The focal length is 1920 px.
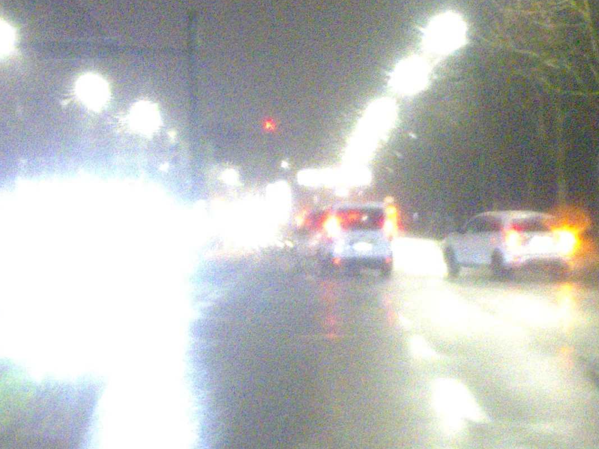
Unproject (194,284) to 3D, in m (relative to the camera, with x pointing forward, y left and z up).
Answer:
(42.25, 2.31, -1.32)

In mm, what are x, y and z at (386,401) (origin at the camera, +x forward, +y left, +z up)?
(15900, -720, -1459)

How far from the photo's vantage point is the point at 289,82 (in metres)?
42.1

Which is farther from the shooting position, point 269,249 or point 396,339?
point 269,249

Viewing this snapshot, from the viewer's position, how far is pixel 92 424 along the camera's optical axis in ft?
46.0

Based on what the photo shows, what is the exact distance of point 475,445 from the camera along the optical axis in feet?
42.9

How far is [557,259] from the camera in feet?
145

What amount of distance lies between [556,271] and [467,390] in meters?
27.9

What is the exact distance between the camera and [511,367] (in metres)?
19.3

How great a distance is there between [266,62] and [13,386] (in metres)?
27.9

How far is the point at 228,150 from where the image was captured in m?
45.6

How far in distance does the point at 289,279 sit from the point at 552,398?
2617 centimetres

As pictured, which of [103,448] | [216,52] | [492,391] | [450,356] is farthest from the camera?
[216,52]

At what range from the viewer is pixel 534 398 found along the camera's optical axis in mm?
15821

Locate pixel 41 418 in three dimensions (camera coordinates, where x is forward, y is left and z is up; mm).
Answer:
(13579, 1817, -1358)

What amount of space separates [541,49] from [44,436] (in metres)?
44.5

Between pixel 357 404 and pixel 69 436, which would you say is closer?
pixel 69 436

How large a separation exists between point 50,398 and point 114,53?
31.7m

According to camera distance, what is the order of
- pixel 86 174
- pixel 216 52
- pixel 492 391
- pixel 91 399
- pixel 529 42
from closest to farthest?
pixel 91 399 < pixel 492 391 < pixel 86 174 < pixel 216 52 < pixel 529 42

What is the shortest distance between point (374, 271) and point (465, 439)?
1315 inches

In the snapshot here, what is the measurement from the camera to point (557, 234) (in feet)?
146

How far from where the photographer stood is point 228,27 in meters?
42.2
